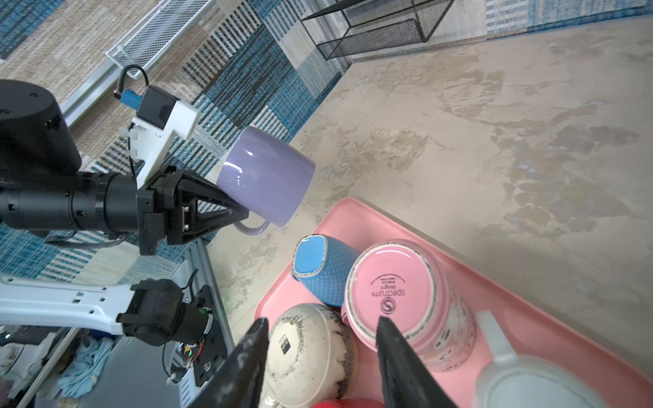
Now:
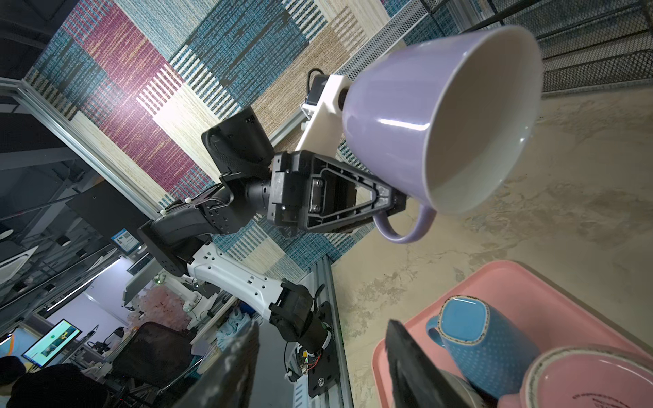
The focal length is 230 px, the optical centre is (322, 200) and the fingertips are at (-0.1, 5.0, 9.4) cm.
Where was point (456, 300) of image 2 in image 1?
[304, 241]
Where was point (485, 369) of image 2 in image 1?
[329, 288]
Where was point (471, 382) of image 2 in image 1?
[325, 303]
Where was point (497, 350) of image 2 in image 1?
[334, 270]
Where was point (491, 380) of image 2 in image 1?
[336, 295]
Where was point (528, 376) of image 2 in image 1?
[347, 281]
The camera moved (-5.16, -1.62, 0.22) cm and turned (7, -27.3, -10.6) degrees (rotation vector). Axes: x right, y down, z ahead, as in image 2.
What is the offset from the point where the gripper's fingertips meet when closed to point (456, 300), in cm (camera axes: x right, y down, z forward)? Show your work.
In image 1: (304, 241)
Lens distortion: small
With the camera's turn undone = (304, 241) rotated by (-7, 27.3, 10.6) degrees = (408, 282)
Disparity in x = 408 − 456 = -48 px
Pixels from centre = 408 − 322 = 86 px
Depth = (focal length × move right − pixels from centre × move ahead) / disparity = (230 × (-5.16) − 86 × 0.22) / (-48) = (-1186.8 − 18.92) / (-48) = -1205.72 / (-48) = 25.1 cm
Right of the camera ≈ 14.6 cm
Down from the camera ≈ 10.2 cm
From the fingertips = (right, down, depth) − fingertips = (14.6, 10.2, 25.1) − (-0.1, 5.0, 9.4) = (14.7, 5.2, 15.7) cm
Between the fingers? no
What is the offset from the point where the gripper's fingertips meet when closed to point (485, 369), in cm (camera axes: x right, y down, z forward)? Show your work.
In image 1: (329, 288)
Lens distortion: small
With the camera's turn undone = (329, 288) rotated by (-7, 27.3, 10.6) degrees = (429, 347)
Disparity in x = 429 − 485 = -56 px
Pixels from centre = 429 − 322 = 107 px
Depth = (focal length × move right − pixels from centre × move ahead) / disparity = (230 × (-5.16) − 107 × 0.22) / (-56) = (-1186.8 − 23.54) / (-56) = -1210.34 / (-56) = 21.6 cm
Right of the camera ≈ 15.3 cm
Down from the camera ≈ 14.8 cm
From the fingertips = (right, down, depth) − fingertips = (15.3, 14.8, 21.6) − (-0.1, 5.0, 9.4) = (15.4, 9.8, 12.2) cm
Between the fingers? no
